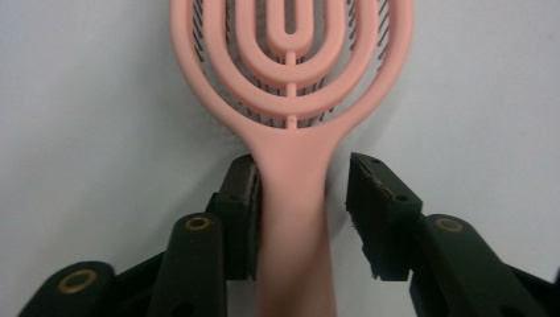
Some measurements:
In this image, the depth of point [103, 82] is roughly 116 mm.
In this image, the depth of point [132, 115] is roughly 115 mm.
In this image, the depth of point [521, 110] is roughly 128 mm.
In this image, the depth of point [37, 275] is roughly 103 mm.
